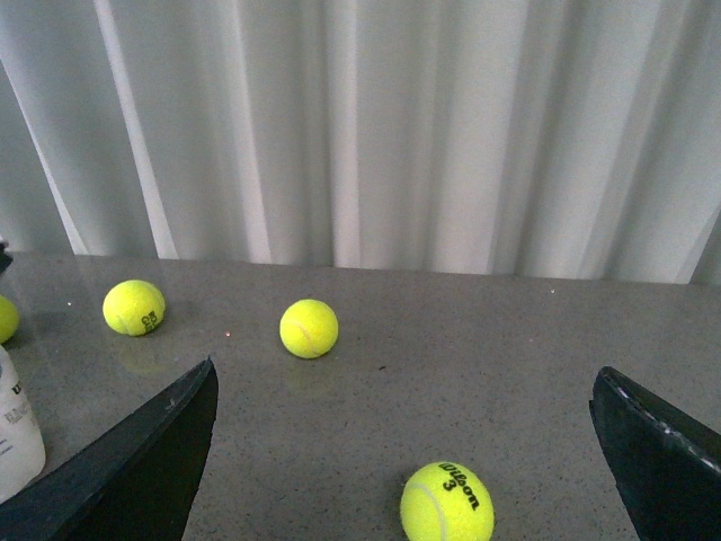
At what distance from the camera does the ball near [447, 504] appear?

The ball near [447, 504] sits about 30.0 cm away.

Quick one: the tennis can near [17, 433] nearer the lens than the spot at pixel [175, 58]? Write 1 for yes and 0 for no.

1

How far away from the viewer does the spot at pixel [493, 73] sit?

Roughly 55.5 cm from the viewpoint.

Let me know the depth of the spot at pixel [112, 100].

About 61.3 cm.

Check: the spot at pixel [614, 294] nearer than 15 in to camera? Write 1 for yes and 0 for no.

0

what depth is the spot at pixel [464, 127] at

Somewhere near 60.2 cm.

